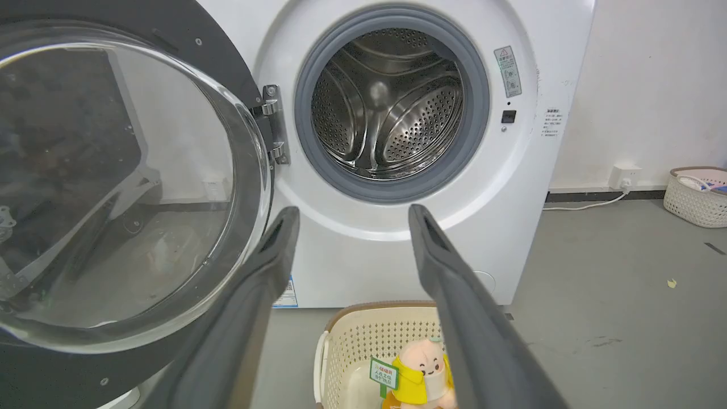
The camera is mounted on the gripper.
Operator: Along the viewing direction, how far away is point (539,90)?
Robot: Approximately 17.0 inches.
Operator: Along the viewing direction, how far away is point (521,104)?
Robot: Approximately 18.1 inches.
Operator: Along the viewing direction, how far away is point (477,29)?
Robot: Approximately 16.2 inches.
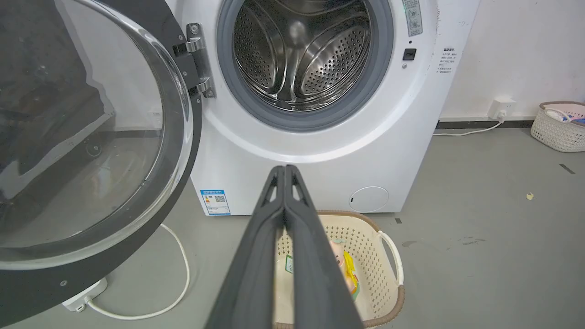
Operator: Along the viewing direction, how far away is point (327,28)?
Robot: Approximately 26.6 inches.
Operator: Along the viewing direction, how far away is point (439,292)?
Robot: Approximately 20.2 inches.
Operator: Along the viewing direction, how far away is point (98,241)?
Robot: Approximately 9.6 inches.
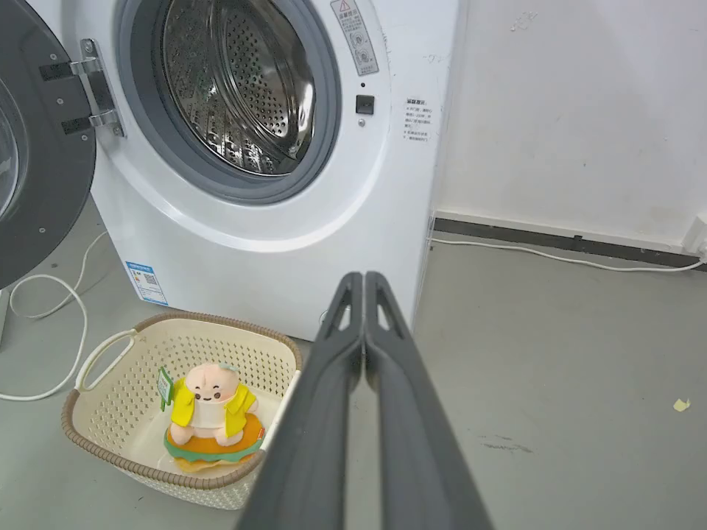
Operator: Along the viewing direction, how far away is point (414,212)?
Robot: Approximately 18.7 inches.
Operator: Along the viewing direction, how far away is point (701,262)?
Robot: Approximately 34.1 inches.
Operator: Along the viewing direction, how far away is point (441,269)?
Robot: Approximately 37.0 inches.
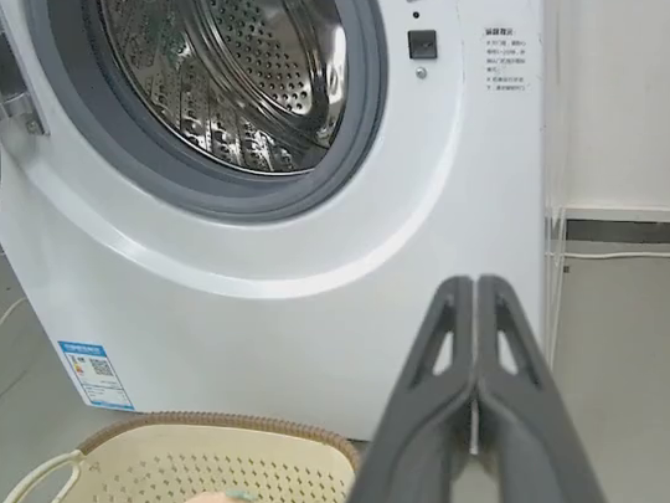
Operator: Along the viewing direction, how far away is point (500,193)?
Robot: Approximately 19.0 inches.
Operator: Along the viewing direction, how far away is point (268,246)?
Robot: Approximately 24.7 inches.
Operator: Along the viewing direction, how far away is point (329,379)?
Robot: Approximately 26.6 inches.
